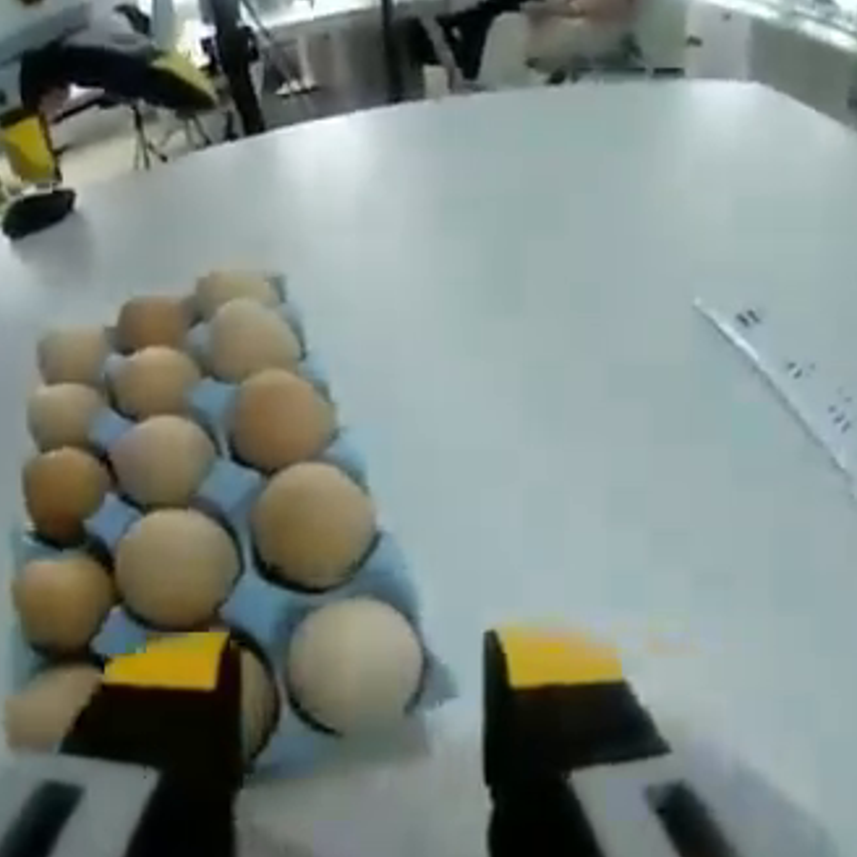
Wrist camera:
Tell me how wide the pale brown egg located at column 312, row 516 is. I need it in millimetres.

38 millimetres.

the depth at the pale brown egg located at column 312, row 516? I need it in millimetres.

162 millimetres.

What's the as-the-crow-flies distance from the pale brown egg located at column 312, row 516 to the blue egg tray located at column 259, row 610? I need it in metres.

0.034 metres.

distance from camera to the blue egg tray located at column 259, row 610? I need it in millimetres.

156 millimetres.

